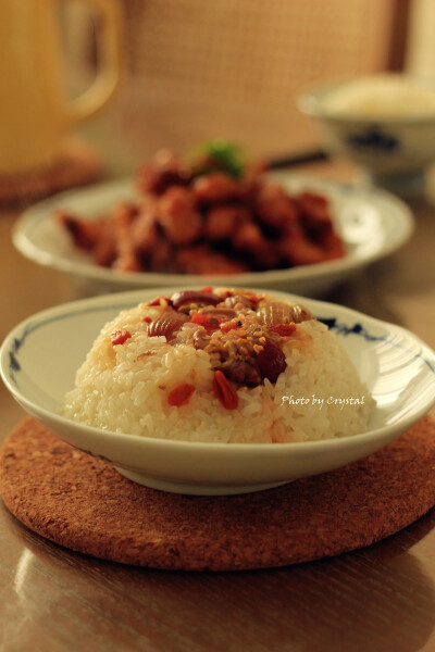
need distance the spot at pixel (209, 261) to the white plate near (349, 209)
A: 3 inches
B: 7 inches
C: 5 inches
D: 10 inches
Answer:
C
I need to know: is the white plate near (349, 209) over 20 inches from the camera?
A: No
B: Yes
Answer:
B
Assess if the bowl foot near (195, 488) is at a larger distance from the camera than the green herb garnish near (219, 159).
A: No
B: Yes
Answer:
A
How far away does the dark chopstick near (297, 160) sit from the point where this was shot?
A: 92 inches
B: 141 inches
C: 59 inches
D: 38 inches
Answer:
D
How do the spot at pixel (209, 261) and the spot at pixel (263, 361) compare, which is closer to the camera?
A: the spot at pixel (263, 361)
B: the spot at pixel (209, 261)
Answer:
A
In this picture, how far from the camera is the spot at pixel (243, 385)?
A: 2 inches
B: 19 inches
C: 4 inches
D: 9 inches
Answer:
B
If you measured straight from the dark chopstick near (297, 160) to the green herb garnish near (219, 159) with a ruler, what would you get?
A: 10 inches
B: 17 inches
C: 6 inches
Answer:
A
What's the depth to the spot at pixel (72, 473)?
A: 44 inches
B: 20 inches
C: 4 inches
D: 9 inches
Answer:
B
